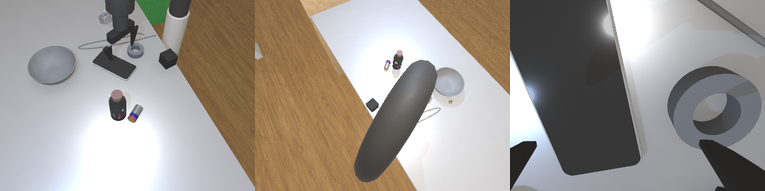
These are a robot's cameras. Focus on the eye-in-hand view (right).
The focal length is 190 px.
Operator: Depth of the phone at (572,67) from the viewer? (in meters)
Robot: 0.126 meters
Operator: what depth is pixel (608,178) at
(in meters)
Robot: 0.177 meters
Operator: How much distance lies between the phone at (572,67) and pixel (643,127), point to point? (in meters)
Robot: 0.073 meters
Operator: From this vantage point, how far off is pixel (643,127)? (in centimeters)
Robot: 15.8 centimeters
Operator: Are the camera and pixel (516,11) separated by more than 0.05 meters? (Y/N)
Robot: Y
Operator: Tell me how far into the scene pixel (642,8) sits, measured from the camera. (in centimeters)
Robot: 12.4 centimeters
